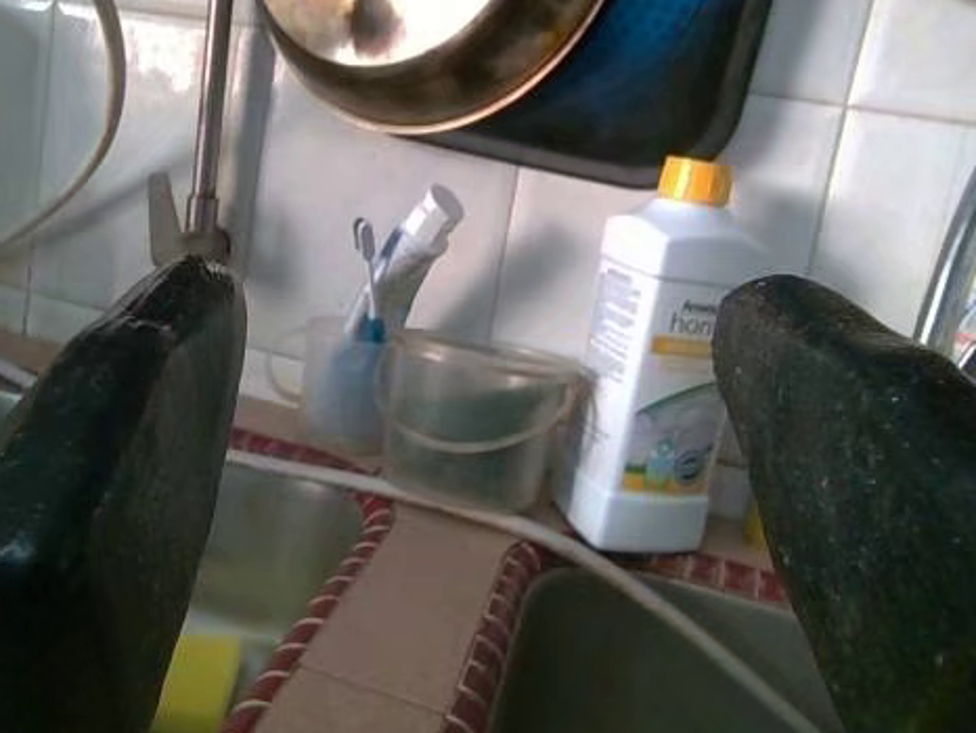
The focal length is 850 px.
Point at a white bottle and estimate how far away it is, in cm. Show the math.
Pixel: (631, 480)
Edge pixels: (623, 549), (704, 161)
Span in pixels = √((704 - 623)² + (549 - 161)²) = 396 px
Real span ≈ 22.6 cm
Depth = focal length × real span / span in pixels = 850 × 22.6 / 396 = 48.5 cm
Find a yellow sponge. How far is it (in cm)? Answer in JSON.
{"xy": [204, 669], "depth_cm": 52.7}
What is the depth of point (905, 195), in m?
0.514
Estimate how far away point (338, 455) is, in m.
0.562
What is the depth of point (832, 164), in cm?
52.5
